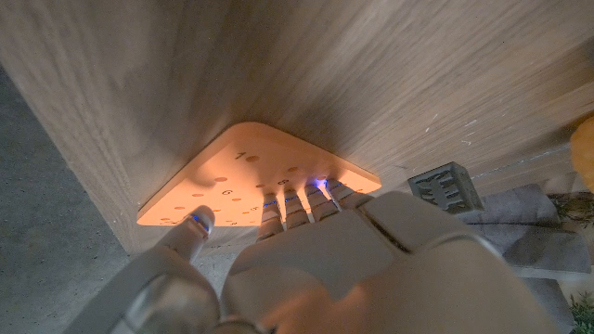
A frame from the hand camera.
| larger camera distance the surface at (x=419, y=168) or the surface at (x=333, y=19) | the surface at (x=419, y=168) |
| Euclidean distance the surface at (x=176, y=155) to the surface at (x=416, y=66) | 10.7 centimetres |
| greater camera distance (the surface at (x=416, y=66), the surface at (x=176, y=155)) | the surface at (x=176, y=155) |
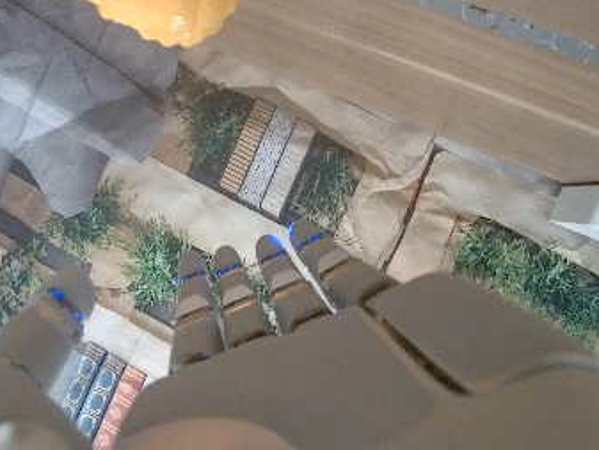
| larger camera distance the surface at (x=159, y=159) or the surface at (x=514, y=27) | the surface at (x=159, y=159) |
| Euclidean distance the surface at (x=159, y=159) to the surface at (x=6, y=289) | 27.6 centimetres |
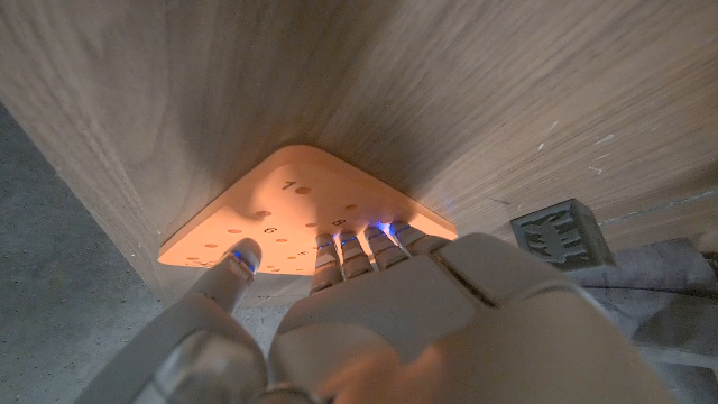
| larger camera distance the surface at (x=367, y=51) or the surface at (x=218, y=195) | the surface at (x=218, y=195) |
| Euclidean distance the surface at (x=533, y=219) to the surface at (x=367, y=51) | 13.4 centimetres |
